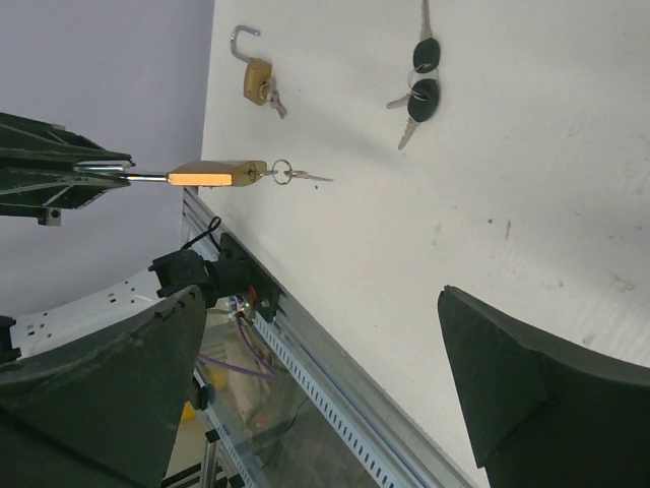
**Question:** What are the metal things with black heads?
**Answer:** They are keys on a ring.

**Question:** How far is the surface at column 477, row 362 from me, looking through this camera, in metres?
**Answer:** 0.112 meters

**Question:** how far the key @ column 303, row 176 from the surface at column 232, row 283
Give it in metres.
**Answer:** 0.226 meters

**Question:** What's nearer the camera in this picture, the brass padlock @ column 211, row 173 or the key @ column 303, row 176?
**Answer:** the brass padlock

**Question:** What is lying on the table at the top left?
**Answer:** It is an open brass padlock with keys in it.

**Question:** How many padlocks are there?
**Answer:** There are two padlocks.

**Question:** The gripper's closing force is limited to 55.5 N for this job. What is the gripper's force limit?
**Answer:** 55.5 N

